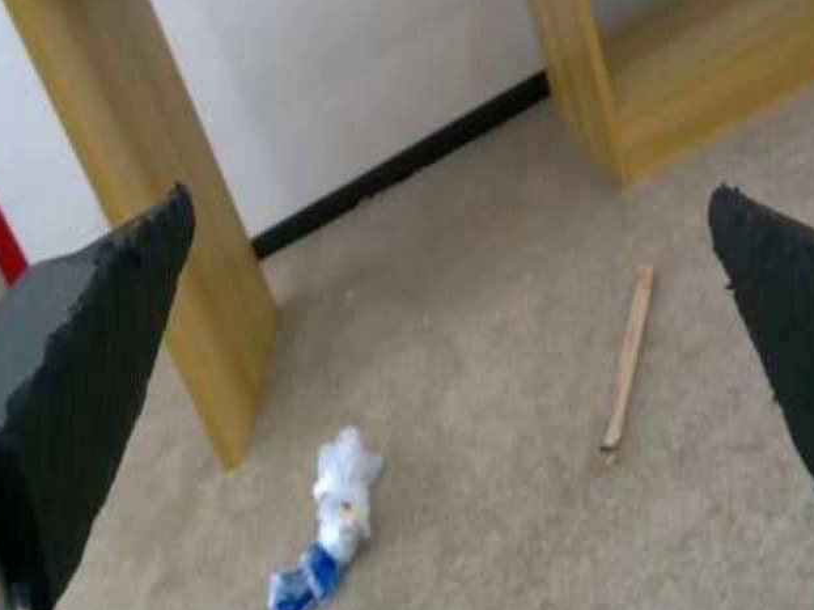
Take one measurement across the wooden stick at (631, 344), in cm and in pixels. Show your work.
True span ≈ 23.7 cm
Edge pixels: (607, 461), (648, 265)
Apparent span = √((648 − 607)² + (461 − 265)²) = 200 px
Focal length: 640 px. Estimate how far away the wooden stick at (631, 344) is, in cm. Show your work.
Depth = focal length × true span ÷ apparent span = 640 × 23.7 ÷ 200 = 75.8 cm
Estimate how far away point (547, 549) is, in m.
0.597
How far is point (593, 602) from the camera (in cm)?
53.7
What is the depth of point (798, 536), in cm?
49.6
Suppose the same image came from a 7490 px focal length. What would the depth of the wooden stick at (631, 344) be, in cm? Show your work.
Depth = focal length × true span ÷ apparent span = 7490 × 23.7 ÷ 200 = 887.6 cm
